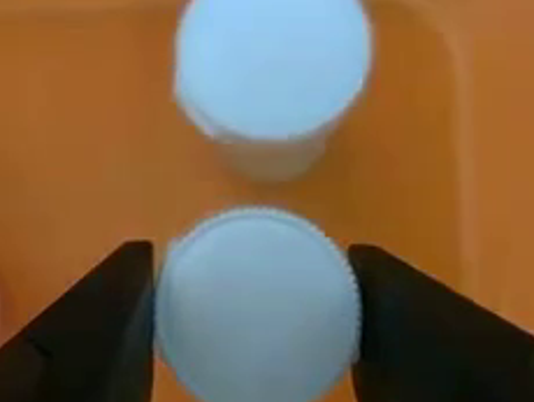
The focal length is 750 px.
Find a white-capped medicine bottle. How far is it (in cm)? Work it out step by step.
Position in the image: (258, 324)
Edges: (156, 314), (358, 314)
Size in the image = 358 - 156 = 202 px
True size ≈ 2.5 cm
Depth = focal length · true size / size in the image = 750 · 2.5 / 202 = 9.3 cm
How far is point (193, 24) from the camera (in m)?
0.10
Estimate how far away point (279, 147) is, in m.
0.11
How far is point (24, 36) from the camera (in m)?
0.18
